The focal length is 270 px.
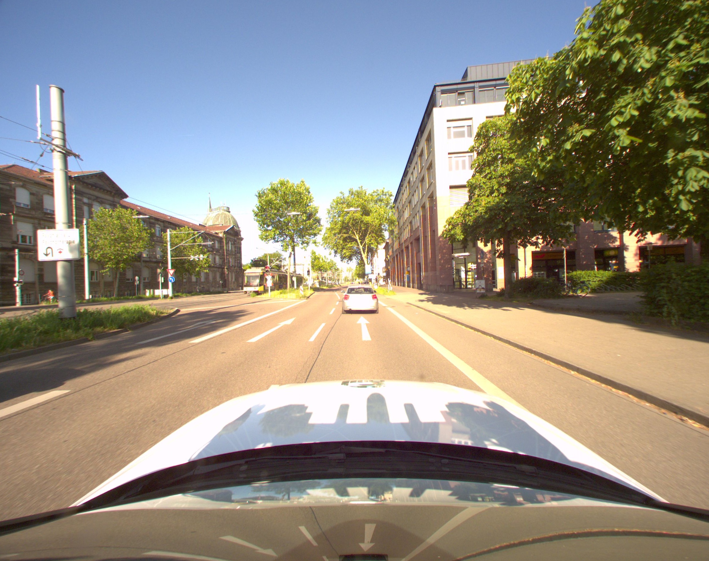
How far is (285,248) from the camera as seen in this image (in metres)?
30.1

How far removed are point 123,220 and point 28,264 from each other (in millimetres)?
11035

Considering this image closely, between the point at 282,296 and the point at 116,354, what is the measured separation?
19.9 m

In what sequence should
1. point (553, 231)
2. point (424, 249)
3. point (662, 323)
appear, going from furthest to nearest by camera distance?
point (424, 249)
point (553, 231)
point (662, 323)

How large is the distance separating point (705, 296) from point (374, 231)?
48.4 metres

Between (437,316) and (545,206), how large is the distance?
7.58 m

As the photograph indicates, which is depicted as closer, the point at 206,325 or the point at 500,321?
the point at 500,321

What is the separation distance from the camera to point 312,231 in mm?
30131

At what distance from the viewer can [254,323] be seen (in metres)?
10.1

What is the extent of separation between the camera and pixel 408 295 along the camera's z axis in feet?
84.5

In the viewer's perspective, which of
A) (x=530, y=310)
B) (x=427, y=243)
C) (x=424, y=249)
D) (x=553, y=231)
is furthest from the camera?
(x=424, y=249)

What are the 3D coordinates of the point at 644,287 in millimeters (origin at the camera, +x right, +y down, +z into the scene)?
(8052, 244, 7509)

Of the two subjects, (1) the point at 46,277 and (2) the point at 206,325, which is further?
(1) the point at 46,277

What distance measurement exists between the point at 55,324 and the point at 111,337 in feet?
4.15

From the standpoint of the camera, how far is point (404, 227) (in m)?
48.4

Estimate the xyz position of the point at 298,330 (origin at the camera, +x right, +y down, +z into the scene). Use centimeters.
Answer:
(-196, 163, 854)

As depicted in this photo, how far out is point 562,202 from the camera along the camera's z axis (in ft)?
30.7

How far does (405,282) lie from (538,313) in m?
39.6

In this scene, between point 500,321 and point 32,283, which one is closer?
point 500,321

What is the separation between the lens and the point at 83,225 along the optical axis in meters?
38.5

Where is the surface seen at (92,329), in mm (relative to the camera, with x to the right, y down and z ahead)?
(-7822, 1464, 7778)

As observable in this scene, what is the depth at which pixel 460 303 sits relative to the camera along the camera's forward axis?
1503cm

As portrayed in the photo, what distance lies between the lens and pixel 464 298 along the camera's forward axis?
60.7 feet
